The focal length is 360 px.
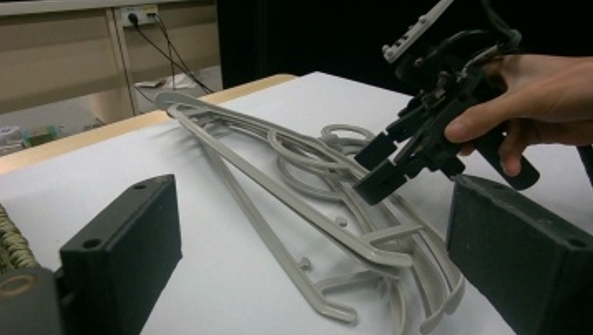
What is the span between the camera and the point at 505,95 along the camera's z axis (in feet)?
0.871

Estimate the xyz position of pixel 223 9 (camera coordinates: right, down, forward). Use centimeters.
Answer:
(-29.6, -64.1, 144.5)

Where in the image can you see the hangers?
(291,186)

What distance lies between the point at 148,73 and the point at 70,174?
1.394 meters

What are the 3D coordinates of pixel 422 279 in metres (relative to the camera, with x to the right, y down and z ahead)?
(0.095, 0.084, 0.272)

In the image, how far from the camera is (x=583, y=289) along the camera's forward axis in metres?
0.067

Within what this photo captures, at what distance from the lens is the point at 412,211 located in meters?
0.336

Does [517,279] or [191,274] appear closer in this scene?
[517,279]

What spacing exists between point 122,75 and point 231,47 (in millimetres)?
506

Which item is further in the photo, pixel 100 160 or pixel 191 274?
pixel 100 160

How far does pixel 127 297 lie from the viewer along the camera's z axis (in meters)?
0.070

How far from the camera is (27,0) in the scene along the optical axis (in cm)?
121.5

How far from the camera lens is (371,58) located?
3.976 ft

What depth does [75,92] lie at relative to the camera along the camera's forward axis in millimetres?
1477

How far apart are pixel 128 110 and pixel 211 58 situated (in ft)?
1.580

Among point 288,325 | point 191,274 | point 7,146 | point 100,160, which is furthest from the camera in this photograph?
point 7,146

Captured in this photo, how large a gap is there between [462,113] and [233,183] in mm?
228

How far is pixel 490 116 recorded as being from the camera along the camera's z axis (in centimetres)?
26.3
